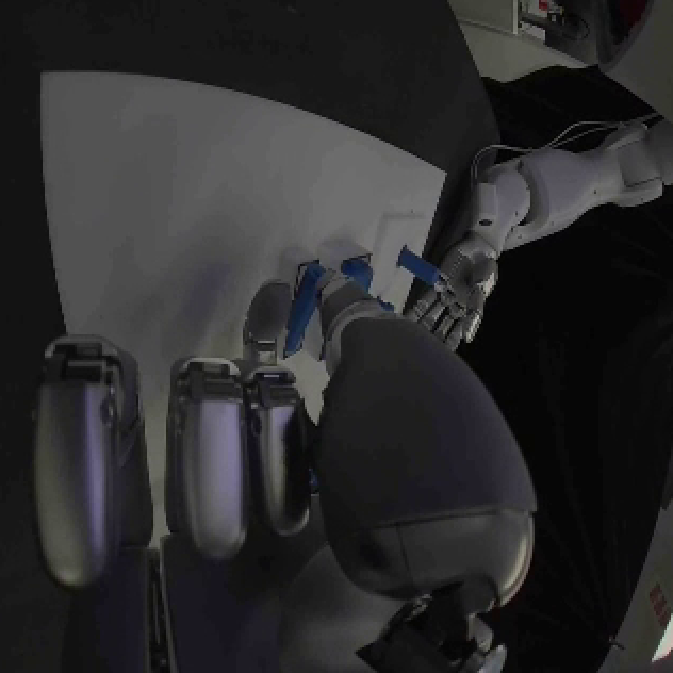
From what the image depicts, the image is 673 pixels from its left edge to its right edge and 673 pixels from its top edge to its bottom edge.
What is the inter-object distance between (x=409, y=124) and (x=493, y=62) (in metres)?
1.504

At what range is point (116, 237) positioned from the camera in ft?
0.282

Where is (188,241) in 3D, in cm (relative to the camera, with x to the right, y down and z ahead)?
(-6.6, -3.5, 11.6)

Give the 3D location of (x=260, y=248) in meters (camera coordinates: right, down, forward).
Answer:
(-0.042, -0.040, 0.156)

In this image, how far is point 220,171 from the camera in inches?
4.50

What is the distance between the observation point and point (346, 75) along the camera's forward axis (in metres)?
0.150

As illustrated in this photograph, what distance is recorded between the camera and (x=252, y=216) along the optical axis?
14.1cm

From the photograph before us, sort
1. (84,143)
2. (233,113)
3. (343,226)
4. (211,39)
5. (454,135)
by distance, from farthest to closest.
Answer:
(454,135), (343,226), (233,113), (211,39), (84,143)

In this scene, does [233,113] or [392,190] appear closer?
[233,113]

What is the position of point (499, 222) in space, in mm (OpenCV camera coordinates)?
(275, -150, 429)

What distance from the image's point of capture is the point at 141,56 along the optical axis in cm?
6.5

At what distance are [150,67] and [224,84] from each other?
0.110 feet

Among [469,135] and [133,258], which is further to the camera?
[469,135]

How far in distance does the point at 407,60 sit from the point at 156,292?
0.232 metres

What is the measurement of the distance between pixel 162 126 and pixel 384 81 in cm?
16.7

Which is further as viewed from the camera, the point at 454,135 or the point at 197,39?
the point at 454,135

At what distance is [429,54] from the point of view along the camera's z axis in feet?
0.701

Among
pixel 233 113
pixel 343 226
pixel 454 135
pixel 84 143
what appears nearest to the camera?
pixel 84 143

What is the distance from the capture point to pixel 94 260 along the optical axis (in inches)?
3.21

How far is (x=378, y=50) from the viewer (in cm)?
16.1

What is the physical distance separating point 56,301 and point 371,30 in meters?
0.212

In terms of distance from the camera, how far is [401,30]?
0.560ft
